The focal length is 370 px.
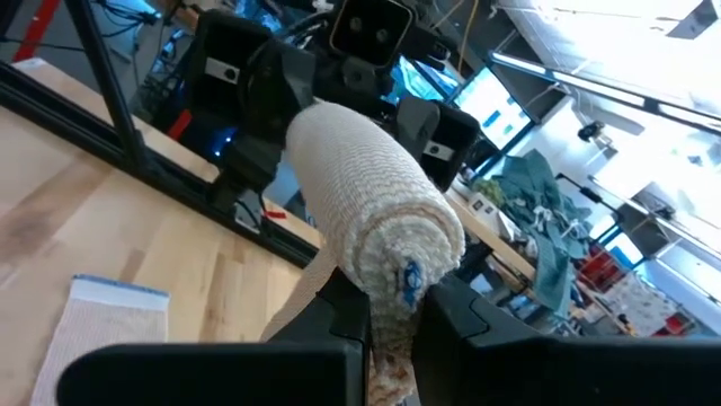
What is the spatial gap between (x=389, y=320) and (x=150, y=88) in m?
2.389

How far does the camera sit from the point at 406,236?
0.282 ft

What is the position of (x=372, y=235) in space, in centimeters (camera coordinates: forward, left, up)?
(8.4, -0.3, -0.8)

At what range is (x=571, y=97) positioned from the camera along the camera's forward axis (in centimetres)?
484.9

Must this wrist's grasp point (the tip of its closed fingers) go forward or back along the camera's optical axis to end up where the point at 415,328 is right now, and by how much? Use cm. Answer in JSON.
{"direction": "back", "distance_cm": 2.8}

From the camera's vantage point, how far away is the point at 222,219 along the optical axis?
63.1 centimetres

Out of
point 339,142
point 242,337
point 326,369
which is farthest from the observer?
point 242,337

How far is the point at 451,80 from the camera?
16.690 ft

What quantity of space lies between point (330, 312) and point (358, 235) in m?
0.023

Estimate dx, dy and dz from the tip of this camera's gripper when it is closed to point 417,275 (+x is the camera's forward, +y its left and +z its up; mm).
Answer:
(-29, -2, 2)

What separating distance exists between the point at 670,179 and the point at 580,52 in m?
1.797

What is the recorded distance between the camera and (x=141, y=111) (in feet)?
6.763

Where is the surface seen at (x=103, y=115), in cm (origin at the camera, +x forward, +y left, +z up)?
(60.4, 42.6, 14.0)

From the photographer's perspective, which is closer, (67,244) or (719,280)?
(67,244)

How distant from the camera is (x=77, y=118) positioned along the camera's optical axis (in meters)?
0.548

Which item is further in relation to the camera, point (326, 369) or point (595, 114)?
point (595, 114)

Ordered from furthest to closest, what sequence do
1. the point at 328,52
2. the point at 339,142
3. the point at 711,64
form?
the point at 711,64 → the point at 328,52 → the point at 339,142

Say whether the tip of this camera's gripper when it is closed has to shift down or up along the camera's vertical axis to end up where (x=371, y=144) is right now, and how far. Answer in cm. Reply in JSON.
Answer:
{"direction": "up", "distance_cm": 3.5}

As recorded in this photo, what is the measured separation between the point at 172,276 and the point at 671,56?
380.0 cm

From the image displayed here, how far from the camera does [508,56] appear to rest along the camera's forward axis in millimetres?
4740

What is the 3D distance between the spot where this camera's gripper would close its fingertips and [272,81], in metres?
0.131

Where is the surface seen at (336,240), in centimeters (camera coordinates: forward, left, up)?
(8.9, 0.5, -1.0)

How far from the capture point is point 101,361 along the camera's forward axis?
3.4cm

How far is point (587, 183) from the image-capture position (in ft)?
15.024

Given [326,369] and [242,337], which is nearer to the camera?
[326,369]

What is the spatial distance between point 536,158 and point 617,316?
388.9cm

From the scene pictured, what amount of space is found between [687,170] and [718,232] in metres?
0.852
